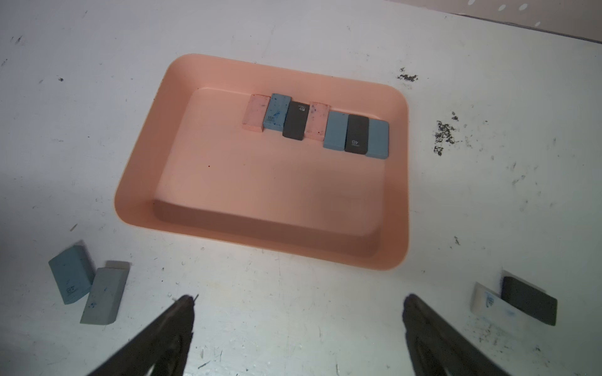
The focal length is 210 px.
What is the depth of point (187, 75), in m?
0.255
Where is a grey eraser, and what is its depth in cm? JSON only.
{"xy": [103, 302], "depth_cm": 19.4}
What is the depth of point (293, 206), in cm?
23.5
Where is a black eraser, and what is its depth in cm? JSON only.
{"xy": [534, 302], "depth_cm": 20.8}
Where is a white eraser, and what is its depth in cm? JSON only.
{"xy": [488, 306], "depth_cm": 20.6}
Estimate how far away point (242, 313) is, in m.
0.204
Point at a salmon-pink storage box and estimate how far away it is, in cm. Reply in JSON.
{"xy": [220, 182], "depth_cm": 24.0}
